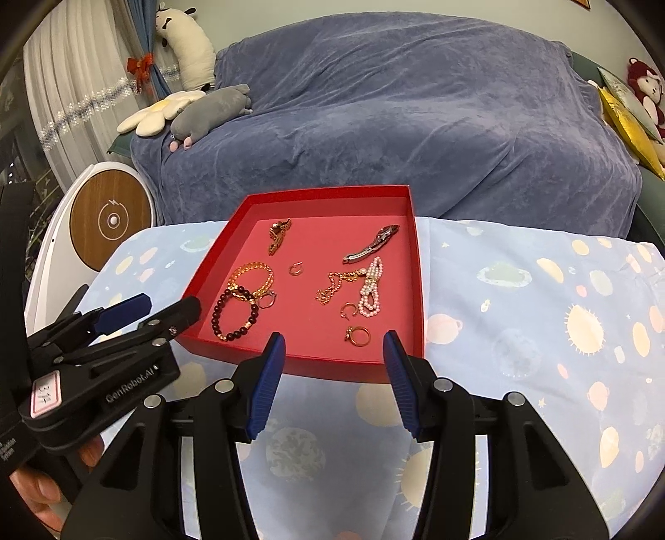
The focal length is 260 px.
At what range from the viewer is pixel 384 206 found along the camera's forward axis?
1.124ft

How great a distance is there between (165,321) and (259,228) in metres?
0.280

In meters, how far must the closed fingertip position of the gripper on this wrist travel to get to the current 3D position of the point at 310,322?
0.132

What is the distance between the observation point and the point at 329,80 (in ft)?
2.955

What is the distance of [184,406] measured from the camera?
6.8 cm

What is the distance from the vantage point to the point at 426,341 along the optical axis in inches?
8.72

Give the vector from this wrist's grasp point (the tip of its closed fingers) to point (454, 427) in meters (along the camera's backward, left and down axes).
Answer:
(0.073, -0.033, 0.008)

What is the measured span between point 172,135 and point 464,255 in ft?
4.146

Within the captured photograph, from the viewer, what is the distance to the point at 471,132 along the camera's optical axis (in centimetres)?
59.5

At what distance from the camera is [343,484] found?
5.77 inches

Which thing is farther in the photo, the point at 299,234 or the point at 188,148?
the point at 188,148

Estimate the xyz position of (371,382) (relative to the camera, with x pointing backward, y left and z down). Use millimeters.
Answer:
(-203, -33, 97)

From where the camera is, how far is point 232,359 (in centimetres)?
22.2

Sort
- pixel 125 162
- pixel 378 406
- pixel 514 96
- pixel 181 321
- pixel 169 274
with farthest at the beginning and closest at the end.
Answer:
pixel 125 162 → pixel 514 96 → pixel 169 274 → pixel 378 406 → pixel 181 321

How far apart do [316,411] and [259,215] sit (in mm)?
301

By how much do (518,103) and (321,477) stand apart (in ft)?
4.077

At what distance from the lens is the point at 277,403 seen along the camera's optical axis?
0.662 ft

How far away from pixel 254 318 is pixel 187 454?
6.57 inches

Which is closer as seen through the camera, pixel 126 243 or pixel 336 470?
pixel 336 470

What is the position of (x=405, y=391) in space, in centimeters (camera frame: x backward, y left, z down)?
(-8.2, -2.6, 4.4)

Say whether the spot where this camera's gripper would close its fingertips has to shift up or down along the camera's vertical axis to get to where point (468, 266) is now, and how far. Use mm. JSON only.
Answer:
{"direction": "up", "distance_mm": 41}

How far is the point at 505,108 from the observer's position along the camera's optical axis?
0.663 m

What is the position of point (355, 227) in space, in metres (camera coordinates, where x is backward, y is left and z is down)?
(-0.347, -0.031, -0.059)

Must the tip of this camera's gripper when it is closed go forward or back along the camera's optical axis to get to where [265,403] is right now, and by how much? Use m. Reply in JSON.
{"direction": "back", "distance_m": 0.047}

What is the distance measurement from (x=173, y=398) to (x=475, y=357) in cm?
30.7

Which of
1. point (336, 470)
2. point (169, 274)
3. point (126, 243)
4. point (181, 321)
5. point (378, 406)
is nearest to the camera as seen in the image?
point (181, 321)

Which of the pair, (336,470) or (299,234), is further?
(299,234)
